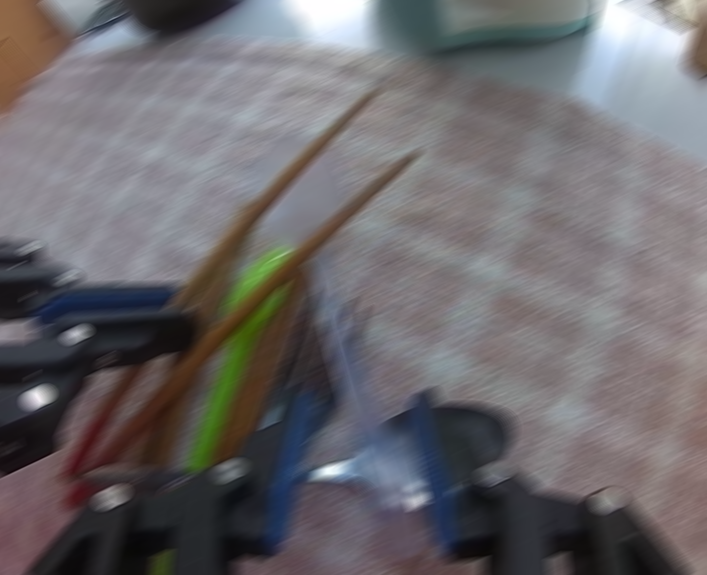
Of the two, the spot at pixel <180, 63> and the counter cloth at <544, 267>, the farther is the spot at pixel <180, 63>.
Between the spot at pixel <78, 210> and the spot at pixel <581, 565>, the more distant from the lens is the spot at pixel <78, 210>.
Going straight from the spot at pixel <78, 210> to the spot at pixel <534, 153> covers 0.26 m.
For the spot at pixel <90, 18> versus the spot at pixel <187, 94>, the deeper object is the spot at pixel <90, 18>.
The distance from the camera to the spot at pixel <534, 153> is 0.16 m.
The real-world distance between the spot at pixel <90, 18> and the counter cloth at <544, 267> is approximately 0.63 m.
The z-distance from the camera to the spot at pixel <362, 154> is 0.17 m.
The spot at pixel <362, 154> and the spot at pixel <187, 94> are 0.14 m apart.
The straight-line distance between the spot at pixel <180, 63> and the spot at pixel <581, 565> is 0.34 m.
